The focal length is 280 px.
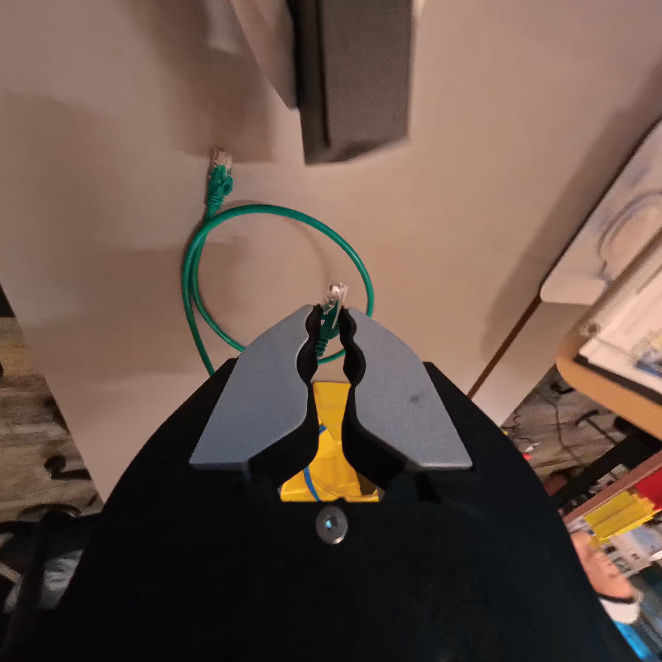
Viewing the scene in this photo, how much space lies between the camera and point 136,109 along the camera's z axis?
0.583 ft

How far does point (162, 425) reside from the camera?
7.2 cm

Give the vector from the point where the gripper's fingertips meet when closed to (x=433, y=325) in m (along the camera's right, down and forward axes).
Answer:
(0.140, 0.001, 0.234)

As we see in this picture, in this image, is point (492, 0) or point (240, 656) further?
point (492, 0)

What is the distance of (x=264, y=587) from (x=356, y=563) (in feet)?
0.048

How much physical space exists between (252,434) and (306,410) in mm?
15

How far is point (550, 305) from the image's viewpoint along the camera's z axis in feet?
1.395

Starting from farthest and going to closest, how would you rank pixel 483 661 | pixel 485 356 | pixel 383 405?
1. pixel 485 356
2. pixel 383 405
3. pixel 483 661

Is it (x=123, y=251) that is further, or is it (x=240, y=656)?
(x=123, y=251)

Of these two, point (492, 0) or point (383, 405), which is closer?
point (383, 405)

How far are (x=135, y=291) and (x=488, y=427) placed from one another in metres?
0.279

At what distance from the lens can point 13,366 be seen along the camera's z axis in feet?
3.172

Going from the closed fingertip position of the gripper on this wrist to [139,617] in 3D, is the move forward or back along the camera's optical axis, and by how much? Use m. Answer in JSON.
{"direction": "back", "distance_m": 0.105}

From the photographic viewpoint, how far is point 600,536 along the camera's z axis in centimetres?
135.2

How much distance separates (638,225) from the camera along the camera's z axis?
1.170 ft

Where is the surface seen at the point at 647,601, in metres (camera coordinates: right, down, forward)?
(4.862, 4.167, 4.273)

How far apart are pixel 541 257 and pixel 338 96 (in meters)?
0.398

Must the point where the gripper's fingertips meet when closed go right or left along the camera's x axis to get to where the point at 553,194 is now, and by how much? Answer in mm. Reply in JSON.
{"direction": "right", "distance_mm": 246}

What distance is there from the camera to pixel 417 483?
62 mm

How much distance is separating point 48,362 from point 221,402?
0.958ft

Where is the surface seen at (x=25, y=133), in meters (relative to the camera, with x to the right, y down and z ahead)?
(-0.187, -0.121, 0.170)

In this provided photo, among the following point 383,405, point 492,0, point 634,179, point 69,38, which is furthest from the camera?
point 634,179

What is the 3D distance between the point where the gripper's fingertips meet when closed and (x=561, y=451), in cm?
441.6

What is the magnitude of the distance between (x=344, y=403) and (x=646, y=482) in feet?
5.734

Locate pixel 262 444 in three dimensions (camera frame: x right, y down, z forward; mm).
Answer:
(-17, 28, 67)

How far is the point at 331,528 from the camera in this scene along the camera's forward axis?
2.08 inches

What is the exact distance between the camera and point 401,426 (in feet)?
0.238
